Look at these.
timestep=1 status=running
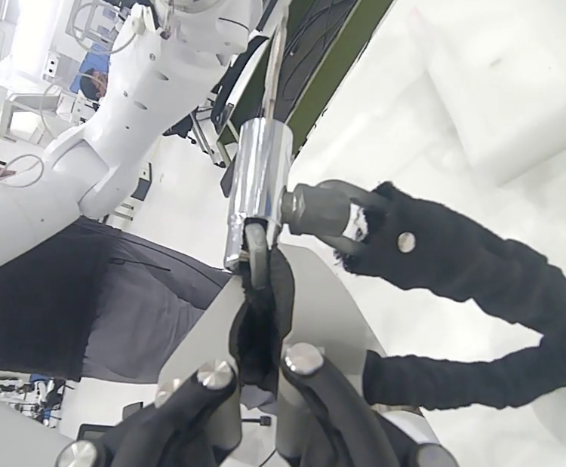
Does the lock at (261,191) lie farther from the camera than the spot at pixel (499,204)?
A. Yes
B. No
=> B. No
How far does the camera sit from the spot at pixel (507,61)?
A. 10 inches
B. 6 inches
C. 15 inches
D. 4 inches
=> C. 15 inches
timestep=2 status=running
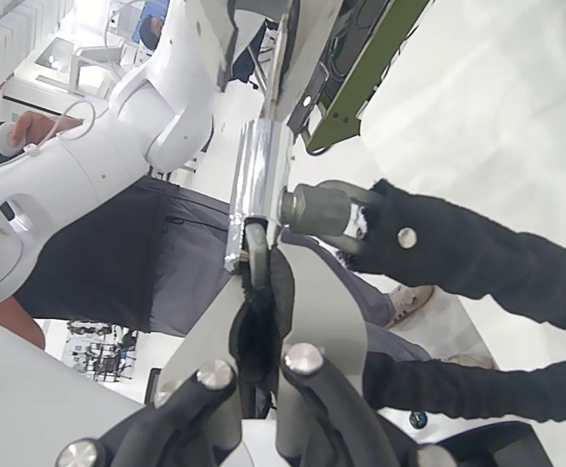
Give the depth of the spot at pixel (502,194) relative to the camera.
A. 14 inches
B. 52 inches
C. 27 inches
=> A. 14 inches
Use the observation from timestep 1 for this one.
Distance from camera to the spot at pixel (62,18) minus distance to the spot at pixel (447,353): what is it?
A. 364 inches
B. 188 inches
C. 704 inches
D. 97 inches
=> B. 188 inches
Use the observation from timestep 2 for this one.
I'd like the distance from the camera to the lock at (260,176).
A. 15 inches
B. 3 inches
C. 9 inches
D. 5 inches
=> D. 5 inches
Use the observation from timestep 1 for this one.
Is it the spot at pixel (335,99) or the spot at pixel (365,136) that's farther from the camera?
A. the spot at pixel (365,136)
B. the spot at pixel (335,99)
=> B. the spot at pixel (335,99)
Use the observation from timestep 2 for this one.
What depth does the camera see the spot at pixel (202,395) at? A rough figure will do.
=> 3 inches.
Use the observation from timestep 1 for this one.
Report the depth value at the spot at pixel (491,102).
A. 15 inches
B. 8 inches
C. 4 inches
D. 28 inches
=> A. 15 inches
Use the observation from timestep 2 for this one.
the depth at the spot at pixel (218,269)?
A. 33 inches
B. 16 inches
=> A. 33 inches
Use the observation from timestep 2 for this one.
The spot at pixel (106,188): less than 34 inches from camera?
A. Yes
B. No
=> A. Yes
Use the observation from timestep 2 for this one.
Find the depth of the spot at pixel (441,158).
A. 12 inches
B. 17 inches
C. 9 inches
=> B. 17 inches
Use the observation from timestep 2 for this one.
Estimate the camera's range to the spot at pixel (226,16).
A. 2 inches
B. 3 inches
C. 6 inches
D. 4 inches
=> C. 6 inches
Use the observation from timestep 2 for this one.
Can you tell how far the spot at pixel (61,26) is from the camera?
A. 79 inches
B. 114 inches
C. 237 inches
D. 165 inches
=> C. 237 inches
